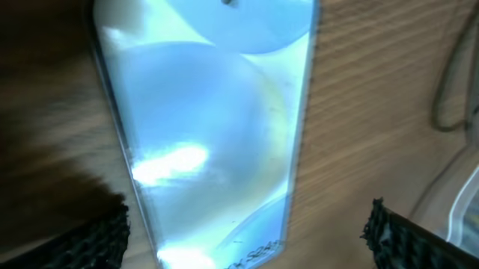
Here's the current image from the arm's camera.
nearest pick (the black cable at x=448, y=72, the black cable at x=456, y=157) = the black cable at x=448, y=72
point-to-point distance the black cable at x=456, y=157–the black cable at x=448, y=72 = 8in
